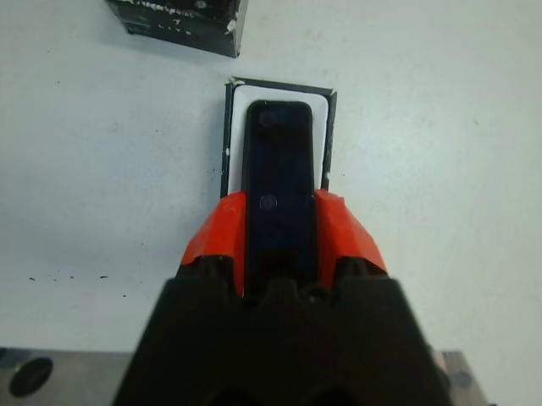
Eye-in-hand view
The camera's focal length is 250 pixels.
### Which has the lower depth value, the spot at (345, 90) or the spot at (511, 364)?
spot at (345, 90)

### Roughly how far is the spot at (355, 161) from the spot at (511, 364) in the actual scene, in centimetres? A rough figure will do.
17

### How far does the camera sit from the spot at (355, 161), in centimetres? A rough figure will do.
14

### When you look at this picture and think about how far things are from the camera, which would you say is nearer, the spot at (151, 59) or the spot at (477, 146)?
spot at (151, 59)

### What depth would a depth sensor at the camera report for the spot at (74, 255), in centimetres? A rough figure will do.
13

